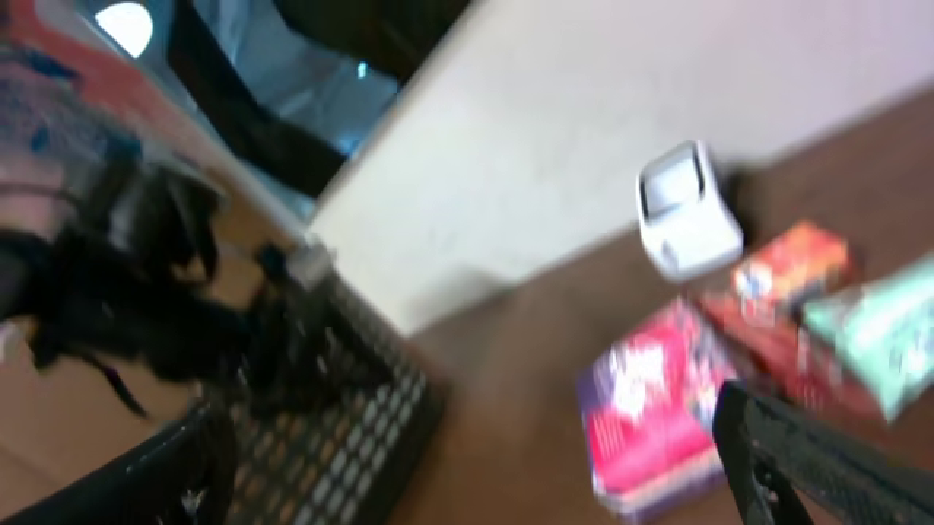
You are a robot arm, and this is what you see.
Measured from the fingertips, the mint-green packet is 305 millimeters away.
